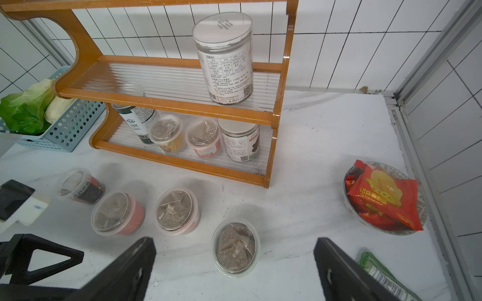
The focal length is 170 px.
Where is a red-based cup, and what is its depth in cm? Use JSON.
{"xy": [118, 213], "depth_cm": 31.4}
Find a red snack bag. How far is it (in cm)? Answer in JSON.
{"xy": [389, 193], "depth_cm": 27.4}
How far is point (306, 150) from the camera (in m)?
0.41
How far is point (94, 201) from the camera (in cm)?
39.3
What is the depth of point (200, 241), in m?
0.33
